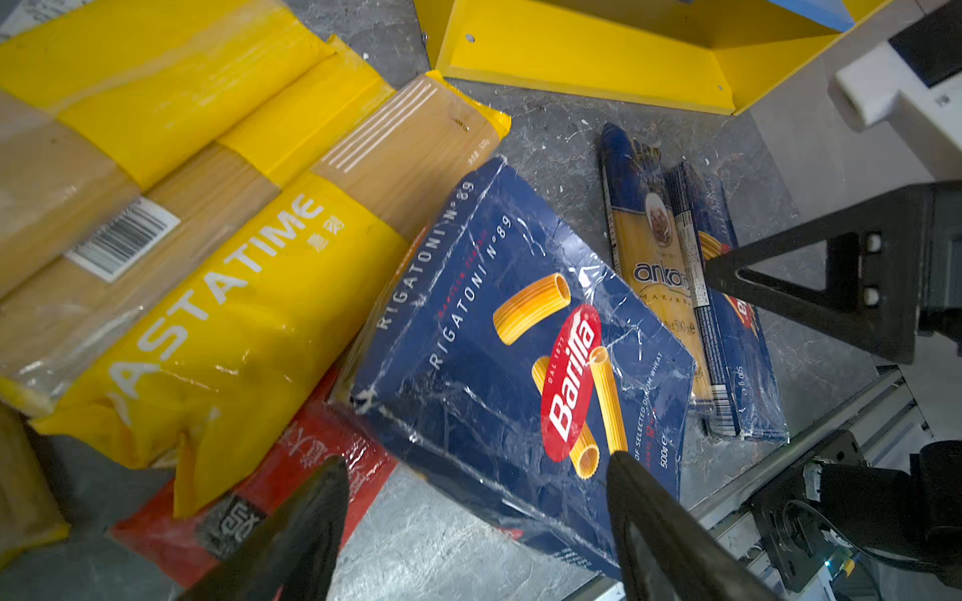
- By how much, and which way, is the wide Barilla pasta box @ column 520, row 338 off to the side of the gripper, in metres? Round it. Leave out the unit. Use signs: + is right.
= +0.02
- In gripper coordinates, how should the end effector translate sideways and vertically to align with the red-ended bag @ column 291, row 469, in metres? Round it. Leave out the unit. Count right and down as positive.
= (-0.09, +0.06)
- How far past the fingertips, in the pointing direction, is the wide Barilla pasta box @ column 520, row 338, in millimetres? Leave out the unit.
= 80
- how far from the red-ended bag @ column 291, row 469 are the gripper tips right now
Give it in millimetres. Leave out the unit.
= 117
